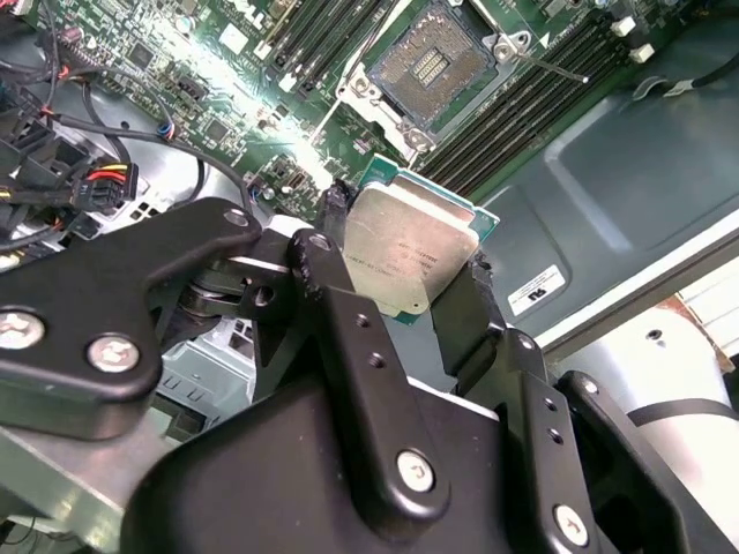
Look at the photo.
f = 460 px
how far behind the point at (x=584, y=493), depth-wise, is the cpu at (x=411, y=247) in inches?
Approximately 2.8 inches
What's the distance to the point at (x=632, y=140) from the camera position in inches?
Approximately 9.7 inches
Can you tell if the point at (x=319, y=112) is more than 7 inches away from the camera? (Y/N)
Y
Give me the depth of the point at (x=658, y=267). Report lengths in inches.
Approximately 6.9 inches
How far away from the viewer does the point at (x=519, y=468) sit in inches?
Approximately 3.0 inches
